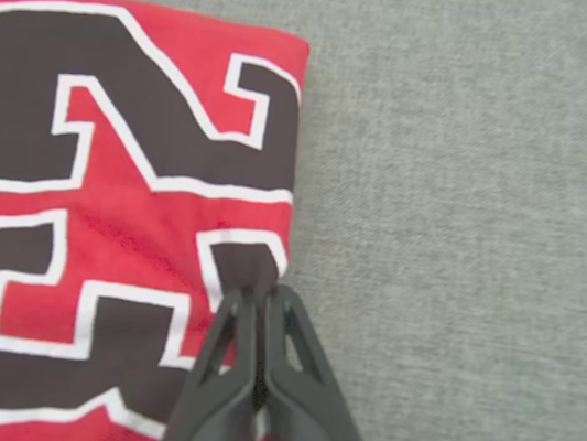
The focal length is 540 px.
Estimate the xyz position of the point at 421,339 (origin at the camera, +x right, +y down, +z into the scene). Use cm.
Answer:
(2.8, 2.7, 12.3)

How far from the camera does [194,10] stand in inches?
6.72

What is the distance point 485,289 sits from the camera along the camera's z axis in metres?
0.129

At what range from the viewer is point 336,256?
0.131 metres

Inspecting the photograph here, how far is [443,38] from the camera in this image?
0.170 metres

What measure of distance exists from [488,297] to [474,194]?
1.08 inches

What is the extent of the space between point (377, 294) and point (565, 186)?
0.058 metres

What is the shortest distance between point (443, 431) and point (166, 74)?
104 mm

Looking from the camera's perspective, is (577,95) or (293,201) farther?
(577,95)

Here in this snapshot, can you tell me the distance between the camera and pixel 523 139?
0.152 meters

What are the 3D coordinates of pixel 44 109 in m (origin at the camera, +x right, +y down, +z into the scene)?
(-0.061, -0.027, 0.132)

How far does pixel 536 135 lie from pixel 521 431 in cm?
7.8

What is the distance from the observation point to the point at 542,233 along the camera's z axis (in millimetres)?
138

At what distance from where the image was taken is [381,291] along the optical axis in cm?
12.8

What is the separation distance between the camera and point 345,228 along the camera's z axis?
135mm

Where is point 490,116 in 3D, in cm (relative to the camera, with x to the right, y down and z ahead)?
(5.3, -2.8, 15.5)

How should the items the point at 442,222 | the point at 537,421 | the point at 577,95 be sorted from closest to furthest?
the point at 537,421, the point at 442,222, the point at 577,95

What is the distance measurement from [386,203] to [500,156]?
3.4 centimetres

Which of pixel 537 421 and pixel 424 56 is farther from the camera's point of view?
pixel 424 56

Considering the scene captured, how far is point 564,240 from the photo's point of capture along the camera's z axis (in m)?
0.137

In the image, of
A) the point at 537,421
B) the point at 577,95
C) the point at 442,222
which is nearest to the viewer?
the point at 537,421

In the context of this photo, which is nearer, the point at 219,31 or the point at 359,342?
the point at 359,342
